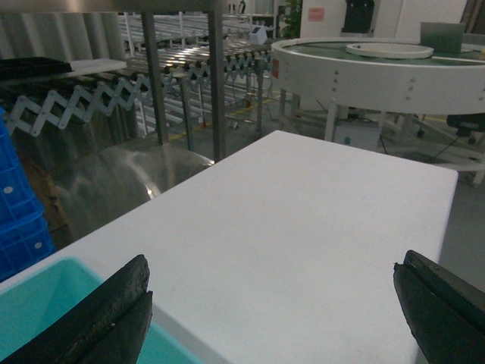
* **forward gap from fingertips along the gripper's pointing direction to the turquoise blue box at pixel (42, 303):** 0.14 meters
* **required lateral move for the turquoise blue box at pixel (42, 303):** Left
